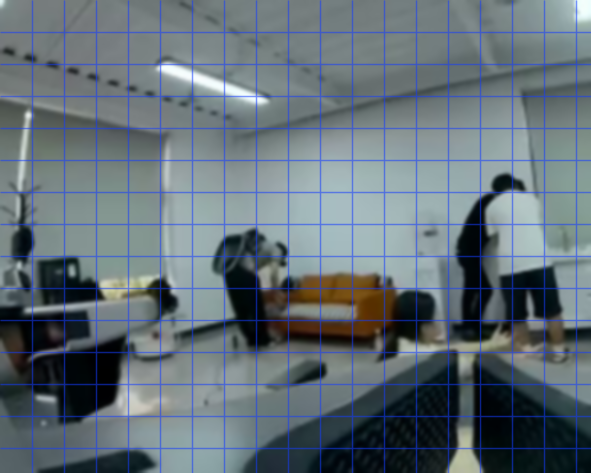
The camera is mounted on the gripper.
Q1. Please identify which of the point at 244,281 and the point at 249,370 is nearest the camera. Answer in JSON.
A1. {"result": "point at 249,370"}

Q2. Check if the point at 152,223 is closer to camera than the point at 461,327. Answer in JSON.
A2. {"result": false}

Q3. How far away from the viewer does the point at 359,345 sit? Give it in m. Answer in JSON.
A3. {"result_m": 3.36}

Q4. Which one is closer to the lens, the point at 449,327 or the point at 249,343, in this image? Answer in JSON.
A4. {"result": "point at 449,327"}

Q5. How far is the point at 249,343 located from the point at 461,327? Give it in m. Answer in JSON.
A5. {"result_m": 2.16}

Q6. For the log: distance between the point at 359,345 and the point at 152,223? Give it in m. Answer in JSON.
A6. {"result_m": 2.88}

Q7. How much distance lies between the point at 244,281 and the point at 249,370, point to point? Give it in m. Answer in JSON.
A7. {"result_m": 0.87}

